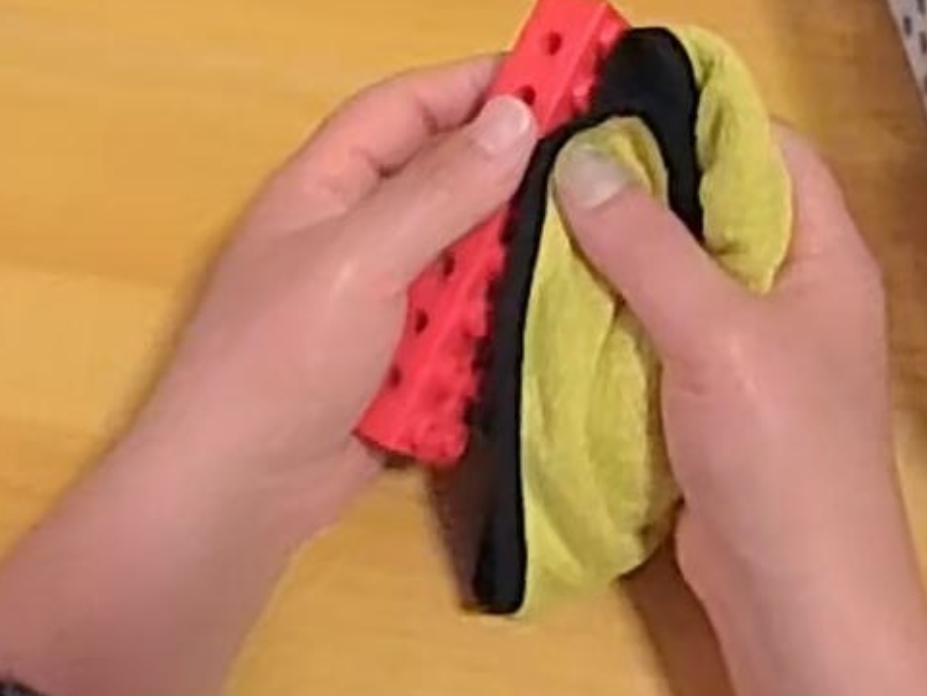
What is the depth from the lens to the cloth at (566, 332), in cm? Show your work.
Edges: (729, 46), (480, 614)
Physical size across the line of sight ≈ 15.8 cm
Size in pixels = √((729 − 480)² + (614 − 46)²) = 620 px
Focal length ≈ 1500 px
Distance = focal length × physical size / size in pixels = 1500 × 15.8 / 620 = 38.2 cm
